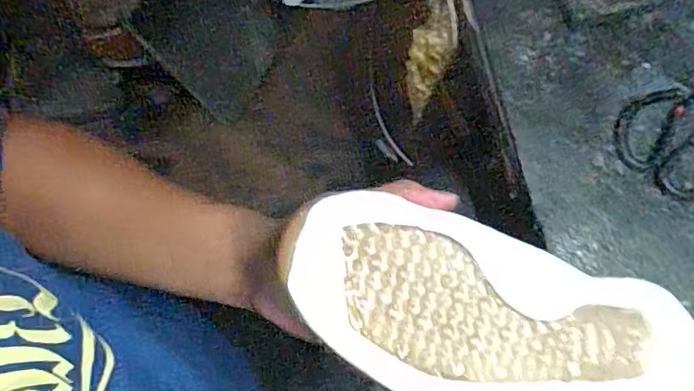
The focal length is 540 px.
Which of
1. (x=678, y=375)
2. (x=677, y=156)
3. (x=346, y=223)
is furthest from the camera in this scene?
(x=677, y=156)

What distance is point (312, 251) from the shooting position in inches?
11.30

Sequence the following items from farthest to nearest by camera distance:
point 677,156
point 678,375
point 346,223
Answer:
1. point 677,156
2. point 678,375
3. point 346,223

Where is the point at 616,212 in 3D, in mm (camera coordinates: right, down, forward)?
(241, 15, 480)

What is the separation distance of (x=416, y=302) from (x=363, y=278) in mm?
38

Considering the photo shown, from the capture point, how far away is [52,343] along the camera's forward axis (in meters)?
0.261

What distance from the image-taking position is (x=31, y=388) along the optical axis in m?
0.239

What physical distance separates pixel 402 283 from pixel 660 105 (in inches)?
13.70

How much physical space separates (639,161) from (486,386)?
0.287 metres

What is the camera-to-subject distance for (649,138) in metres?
0.498

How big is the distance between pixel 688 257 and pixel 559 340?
19.8 centimetres

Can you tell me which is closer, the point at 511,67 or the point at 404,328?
the point at 404,328

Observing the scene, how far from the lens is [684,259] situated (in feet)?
1.534

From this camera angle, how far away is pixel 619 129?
501mm

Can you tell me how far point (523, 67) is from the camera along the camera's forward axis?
20.44 inches

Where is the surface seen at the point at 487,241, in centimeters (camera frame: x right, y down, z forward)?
(8.7, 2.9, 33.4)

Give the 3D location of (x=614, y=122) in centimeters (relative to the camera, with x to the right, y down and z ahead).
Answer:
(24.9, -6.8, 50.2)

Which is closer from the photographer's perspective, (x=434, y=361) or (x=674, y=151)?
(x=434, y=361)

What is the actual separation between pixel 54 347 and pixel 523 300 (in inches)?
10.53

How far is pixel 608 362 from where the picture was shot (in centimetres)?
36.5

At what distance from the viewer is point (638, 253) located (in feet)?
1.540

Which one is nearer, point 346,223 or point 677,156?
point 346,223

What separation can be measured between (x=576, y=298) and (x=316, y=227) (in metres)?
0.186
